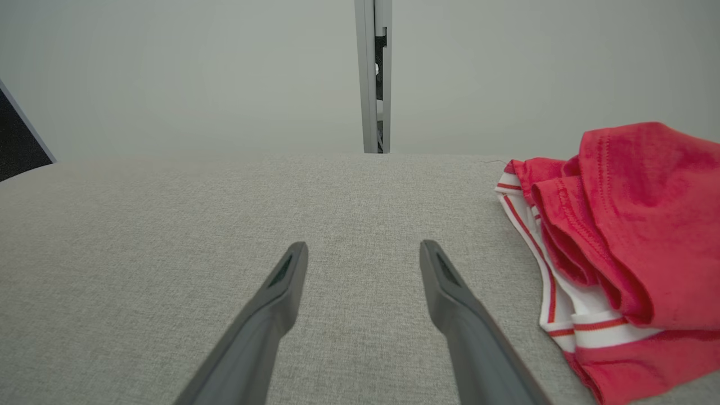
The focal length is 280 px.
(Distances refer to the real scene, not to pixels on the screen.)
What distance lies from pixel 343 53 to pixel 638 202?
0.506 m

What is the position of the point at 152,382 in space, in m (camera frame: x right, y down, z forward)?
(-0.114, 0.100, 0.148)

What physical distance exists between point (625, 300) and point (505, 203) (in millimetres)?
120

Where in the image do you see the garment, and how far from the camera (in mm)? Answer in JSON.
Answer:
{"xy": [630, 242], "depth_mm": 158}

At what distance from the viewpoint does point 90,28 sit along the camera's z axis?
1.783 ft

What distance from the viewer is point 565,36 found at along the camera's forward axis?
0.450 metres

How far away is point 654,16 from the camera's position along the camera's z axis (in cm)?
40.5

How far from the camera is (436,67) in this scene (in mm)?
516

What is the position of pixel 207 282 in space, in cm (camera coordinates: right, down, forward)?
(-11.0, 5.9, 20.1)

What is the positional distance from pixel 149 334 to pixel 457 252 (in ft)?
0.712

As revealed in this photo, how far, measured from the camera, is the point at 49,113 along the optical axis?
67.4 centimetres

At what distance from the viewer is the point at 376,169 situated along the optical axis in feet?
1.097

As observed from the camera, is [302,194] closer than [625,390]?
No

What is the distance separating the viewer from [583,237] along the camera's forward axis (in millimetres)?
167

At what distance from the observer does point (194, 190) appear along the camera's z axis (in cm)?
32.0

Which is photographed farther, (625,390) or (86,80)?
(86,80)

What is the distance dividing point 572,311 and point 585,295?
0.015 metres
